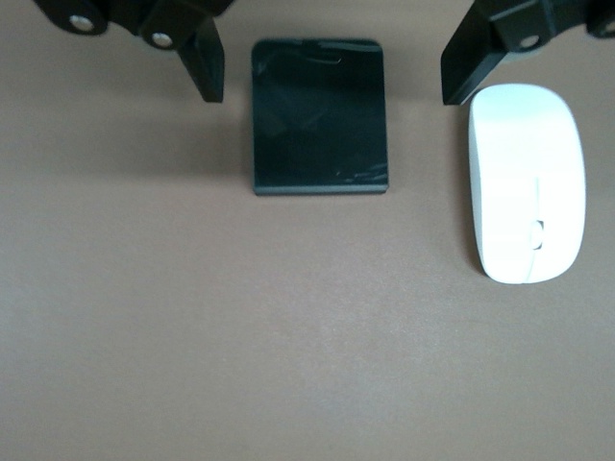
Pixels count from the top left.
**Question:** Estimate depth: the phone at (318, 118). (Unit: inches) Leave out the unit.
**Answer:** 7.7

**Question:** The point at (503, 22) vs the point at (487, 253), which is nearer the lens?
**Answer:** point at (503, 22)

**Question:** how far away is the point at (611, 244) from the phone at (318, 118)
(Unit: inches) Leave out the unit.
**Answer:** 7.4

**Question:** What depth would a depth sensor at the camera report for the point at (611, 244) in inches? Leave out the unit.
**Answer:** 8.6

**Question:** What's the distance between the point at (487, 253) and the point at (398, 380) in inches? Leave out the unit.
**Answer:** 3.4

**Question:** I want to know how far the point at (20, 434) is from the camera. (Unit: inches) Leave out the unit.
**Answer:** 7.8

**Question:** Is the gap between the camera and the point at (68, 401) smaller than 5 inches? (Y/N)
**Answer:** N

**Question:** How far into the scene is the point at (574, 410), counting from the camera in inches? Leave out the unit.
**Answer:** 8.4

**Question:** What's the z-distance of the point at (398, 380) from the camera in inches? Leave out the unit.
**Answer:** 8.2

